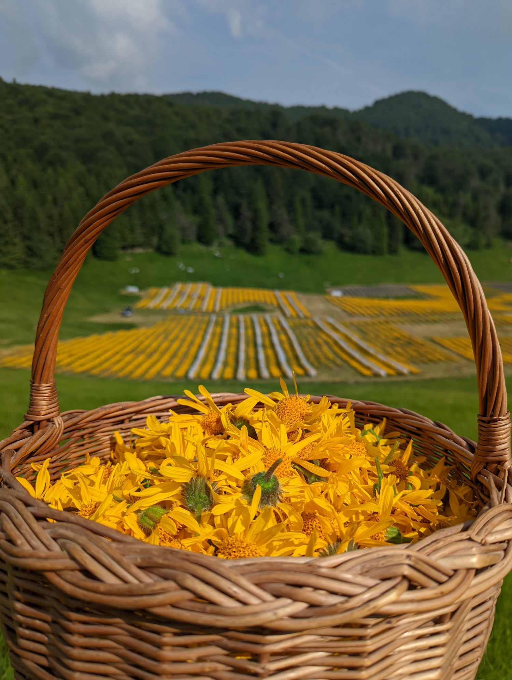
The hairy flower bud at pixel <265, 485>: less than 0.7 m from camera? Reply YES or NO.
YES
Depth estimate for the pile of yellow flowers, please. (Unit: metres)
0.361 m
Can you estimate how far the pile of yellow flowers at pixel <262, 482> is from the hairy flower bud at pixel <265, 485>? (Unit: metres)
0.003 m
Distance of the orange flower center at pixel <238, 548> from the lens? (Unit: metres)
0.322 m
